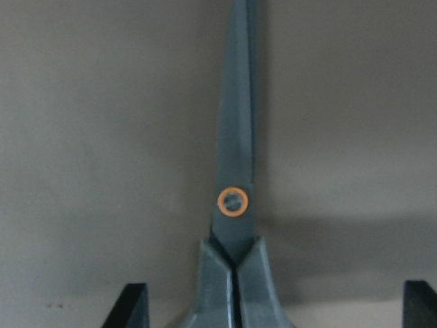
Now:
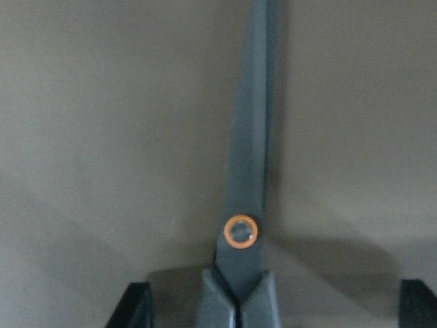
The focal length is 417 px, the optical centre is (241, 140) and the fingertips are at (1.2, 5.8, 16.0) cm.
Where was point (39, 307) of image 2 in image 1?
[58, 277]
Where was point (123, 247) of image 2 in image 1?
[129, 220]
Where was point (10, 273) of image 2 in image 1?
[31, 248]
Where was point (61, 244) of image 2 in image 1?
[74, 220]
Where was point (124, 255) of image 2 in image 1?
[130, 227]
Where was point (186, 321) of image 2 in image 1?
[186, 285]
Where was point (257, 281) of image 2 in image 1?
[250, 246]
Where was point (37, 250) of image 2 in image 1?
[53, 227]
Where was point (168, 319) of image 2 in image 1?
[170, 283]
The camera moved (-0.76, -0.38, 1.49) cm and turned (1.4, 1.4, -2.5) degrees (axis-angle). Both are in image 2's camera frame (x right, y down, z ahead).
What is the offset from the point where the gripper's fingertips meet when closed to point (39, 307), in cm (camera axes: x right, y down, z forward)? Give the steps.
Same point in image 1: (58, 277)
Lens distortion: small
Without the rotation = (58, 277) rotated by (-1.4, -1.4, 2.5) degrees = (38, 281)
Disparity in y = 281 - 307 = -26 px
Pixels from centre = 281 - 140 = 141 px
Depth = (focal length * move down - pixels from centre * move ahead) / disparity = (417 * (-0.38) - 141 * 1.49) / (-26) = (-158.46 - 210.09) / (-26) = -368.55 / (-26) = 14.2 cm
Right of the camera = (x - centre x) * depth / focal length = (39 - 241) * 14.2 / 417 = -6.9 cm
Down from the camera = (y - centre y) * depth / focal length = (307 - 140) * 14.2 / 417 = 5.7 cm
Offset = (right, down, depth) - fingertips = (-6.9, 5.7, 14.2) - (1.2, 5.8, 16.0) = (-8.1, -0.1, -1.8) cm
Between the fingers? no
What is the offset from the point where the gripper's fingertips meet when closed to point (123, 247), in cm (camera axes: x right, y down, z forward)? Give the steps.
Same point in image 1: (129, 220)
Lens distortion: small
Without the rotation = (129, 220) rotated by (-1.4, -1.4, 2.5) degrees = (114, 226)
Disparity in y = 226 - 247 = -21 px
Pixels from centre = 226 - 140 = 86 px
Depth = (focal length * move down - pixels from centre * move ahead) / disparity = (417 * (-0.38) - 86 * 1.49) / (-21) = (-158.46 - 128.14) / (-21) = -286.6 / (-21) = 13.6 cm
Right of the camera = (x - centre x) * depth / focal length = (123 - 241) * 13.6 / 417 = -3.8 cm
Down from the camera = (y - centre y) * depth / focal length = (247 - 140) * 13.6 / 417 = 3.5 cm
Offset = (right, down, depth) - fingertips = (-3.8, 3.5, 13.6) - (1.2, 5.8, 16.0) = (-5.0, -2.3, -2.4) cm
Between the fingers? no
